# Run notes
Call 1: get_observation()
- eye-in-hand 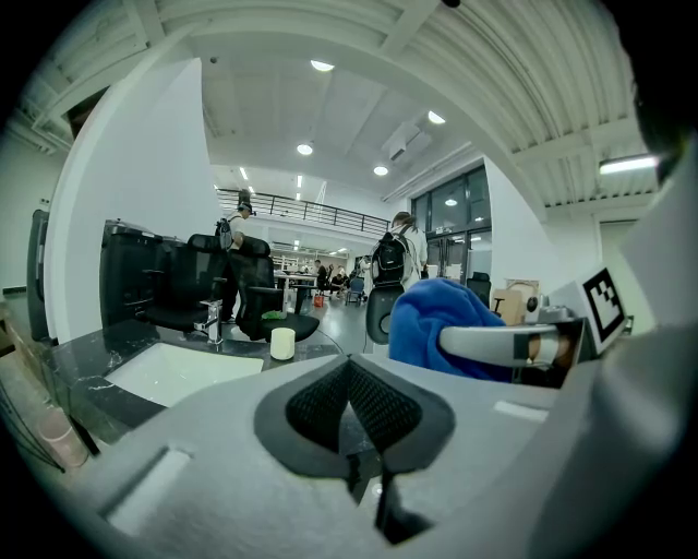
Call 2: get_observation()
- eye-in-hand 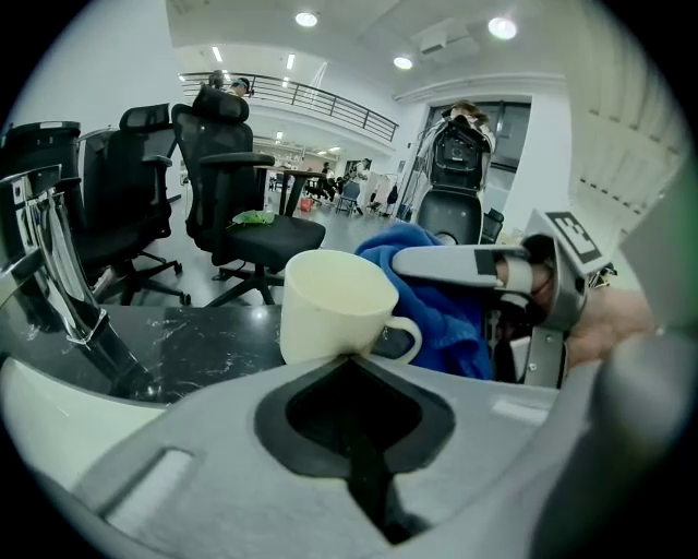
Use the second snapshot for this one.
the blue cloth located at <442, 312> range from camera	0.3 feet
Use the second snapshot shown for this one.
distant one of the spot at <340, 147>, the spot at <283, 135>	The spot at <340, 147>
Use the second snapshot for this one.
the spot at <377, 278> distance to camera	0.4 feet
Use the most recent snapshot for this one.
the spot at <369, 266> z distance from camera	0.4 feet
